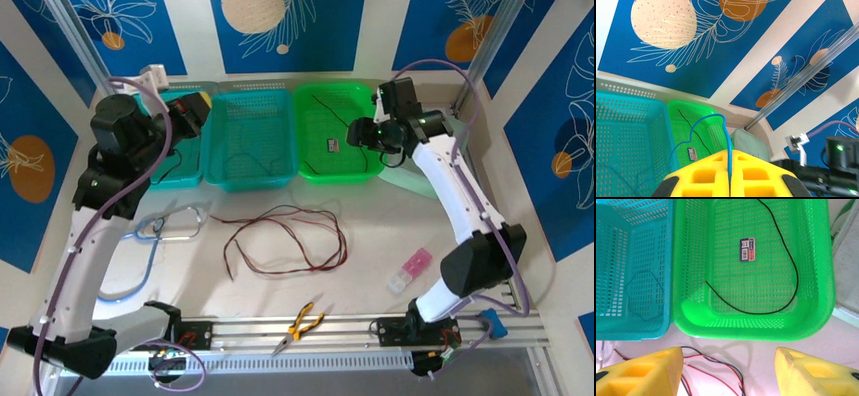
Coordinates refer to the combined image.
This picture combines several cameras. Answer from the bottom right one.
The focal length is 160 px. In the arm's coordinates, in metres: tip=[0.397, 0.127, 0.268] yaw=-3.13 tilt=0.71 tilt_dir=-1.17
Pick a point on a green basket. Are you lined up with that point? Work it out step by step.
Green basket: pixel (826, 261)
Going straight down, the gripper lands at: (760, 338)
Offset right in the picture ≈ 0.094 m
Offset up in the picture ≈ 0.106 m
Picture right, in the arm's axes = (cos(yaw), sin(yaw)) = (cos(-3.13), sin(-3.13)) = (-1.000, -0.012)
Picture up, in the arm's axes = (-sin(yaw), cos(yaw)) = (0.012, -1.000)
Move = offset right × picture right + offset up × picture up = 0.094 × (-1.000, -0.012) + 0.106 × (0.012, -1.000) = (-0.093, -0.107) m
Target = tip + move = (0.397, 0.127) + (-0.093, -0.107) = (0.304, 0.020) m
Distance to move = √((-0.093)² + (-0.107)²) = 0.142 m
Lined up (within 0.02 m)? 0.142 ≥ 0.02, so no
